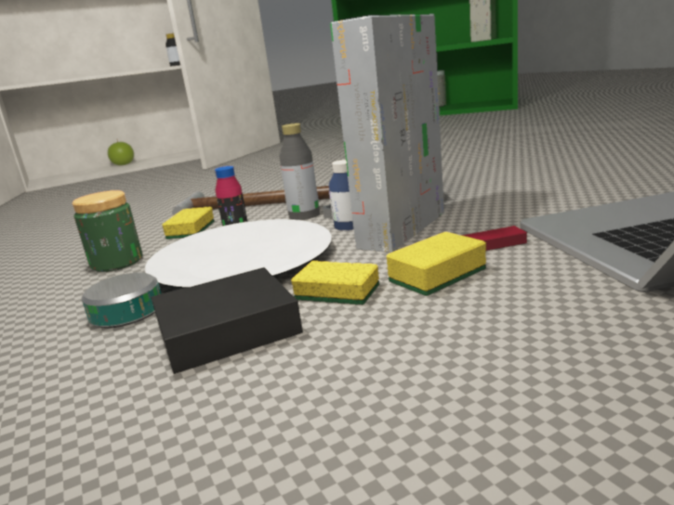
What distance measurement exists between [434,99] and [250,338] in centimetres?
46.4

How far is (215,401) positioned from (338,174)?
450mm

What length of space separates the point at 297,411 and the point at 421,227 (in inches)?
16.94

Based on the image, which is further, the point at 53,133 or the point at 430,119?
the point at 53,133

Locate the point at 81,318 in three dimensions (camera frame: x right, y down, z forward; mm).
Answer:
(-302, 79, 632)

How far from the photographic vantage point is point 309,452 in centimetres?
36.9

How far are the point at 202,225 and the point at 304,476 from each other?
2.073ft

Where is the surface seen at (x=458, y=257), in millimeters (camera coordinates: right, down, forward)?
(135, 6, 591)

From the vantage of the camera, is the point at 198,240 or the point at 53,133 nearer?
the point at 198,240

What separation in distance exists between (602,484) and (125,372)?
405 mm

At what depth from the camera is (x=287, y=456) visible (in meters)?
0.368

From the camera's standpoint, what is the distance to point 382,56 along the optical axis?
0.641 metres

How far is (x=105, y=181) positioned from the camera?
4.959ft

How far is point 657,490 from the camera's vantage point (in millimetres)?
304

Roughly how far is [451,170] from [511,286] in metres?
0.593

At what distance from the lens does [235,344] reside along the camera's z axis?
50.5cm

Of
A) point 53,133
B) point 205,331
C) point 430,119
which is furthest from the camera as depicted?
point 53,133

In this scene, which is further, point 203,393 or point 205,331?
point 205,331

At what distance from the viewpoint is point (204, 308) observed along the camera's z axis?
52.7cm

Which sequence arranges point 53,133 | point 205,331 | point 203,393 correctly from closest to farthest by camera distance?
1. point 203,393
2. point 205,331
3. point 53,133

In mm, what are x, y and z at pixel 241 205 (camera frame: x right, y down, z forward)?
(-155, -76, 866)

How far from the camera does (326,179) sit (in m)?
1.188

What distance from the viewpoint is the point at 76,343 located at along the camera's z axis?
0.573 meters
